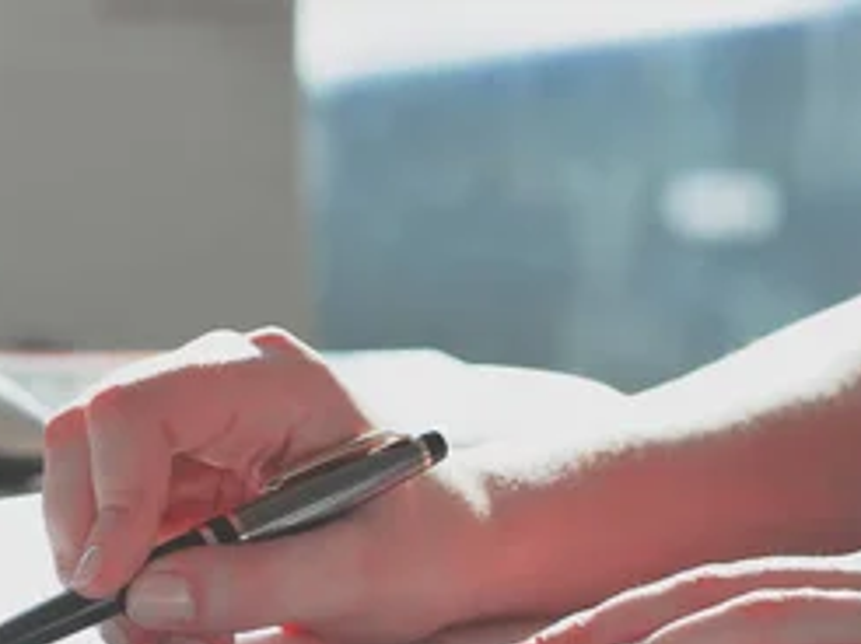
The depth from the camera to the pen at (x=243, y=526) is 86.3 centimeters.
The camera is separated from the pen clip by 88.6 centimeters.
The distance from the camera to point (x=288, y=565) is 85.9 centimeters.
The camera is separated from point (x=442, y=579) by 88.8 centimeters.
